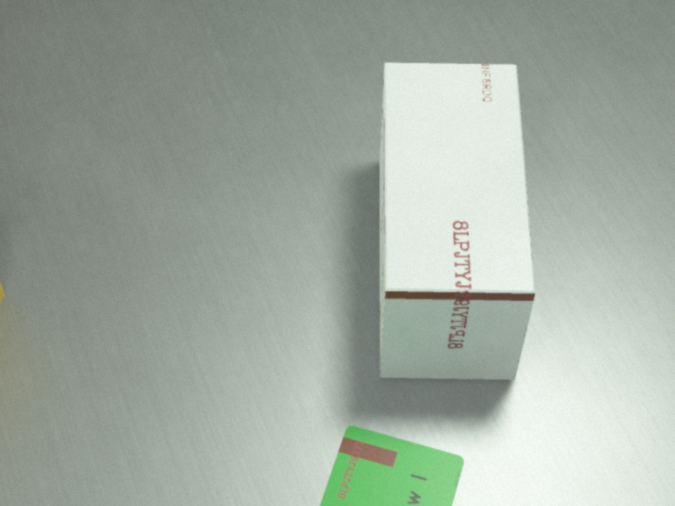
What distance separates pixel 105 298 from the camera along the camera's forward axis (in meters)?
0.616

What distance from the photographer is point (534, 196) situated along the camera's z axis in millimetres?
652

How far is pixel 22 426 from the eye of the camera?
578 millimetres

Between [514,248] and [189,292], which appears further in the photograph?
[189,292]

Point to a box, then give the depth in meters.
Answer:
(453, 223), 0.551 meters

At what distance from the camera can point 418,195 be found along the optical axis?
55.9cm

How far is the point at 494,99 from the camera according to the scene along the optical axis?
1.936 ft

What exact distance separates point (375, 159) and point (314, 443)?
0.533 ft

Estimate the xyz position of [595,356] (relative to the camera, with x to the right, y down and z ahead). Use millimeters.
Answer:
(119, 48, 599)

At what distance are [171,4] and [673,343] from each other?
33.1 cm

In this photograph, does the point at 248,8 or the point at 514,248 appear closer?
the point at 514,248

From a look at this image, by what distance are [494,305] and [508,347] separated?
0.035 meters

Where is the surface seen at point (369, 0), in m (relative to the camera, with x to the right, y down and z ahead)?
(0.018, -0.142, 0.730)

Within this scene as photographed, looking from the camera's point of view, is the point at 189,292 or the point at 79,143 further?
the point at 79,143

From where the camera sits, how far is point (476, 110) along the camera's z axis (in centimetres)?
58.6

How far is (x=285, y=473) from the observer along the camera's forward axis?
565mm

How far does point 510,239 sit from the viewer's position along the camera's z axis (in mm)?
546

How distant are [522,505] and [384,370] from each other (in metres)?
0.085
